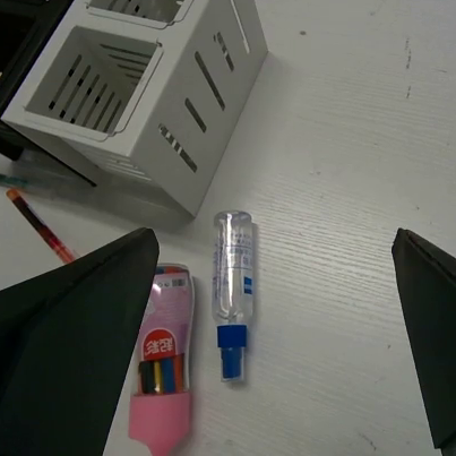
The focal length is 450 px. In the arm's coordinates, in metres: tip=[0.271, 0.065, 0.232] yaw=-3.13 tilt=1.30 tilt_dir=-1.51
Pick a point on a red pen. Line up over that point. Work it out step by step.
Red pen: at (56, 243)
Spot straight below the gripper: (326, 321)
Error right in the image ≈ -0.245 m
Error up in the image ≈ 0.069 m
Image right, in the arm's axes = (cos(yaw), sin(yaw)) = (cos(-3.13), sin(-3.13)) = (-1.000, -0.012)
Image up, in the arm's axes = (-sin(yaw), cos(yaw)) = (0.012, -1.000)
Move = error right × image right + error up × image up = -0.245 × (-1.000, -0.012) + 0.069 × (0.012, -1.000) = (0.246, -0.066) m
New position = tip + move = (0.271, 0.065) + (0.246, -0.066) = (0.517, -0.001) m
Distance to move = √(0.246² + (-0.066)²) = 0.255 m
Lined up already (within 0.02 m)? 0.255 ≥ 0.02, so no
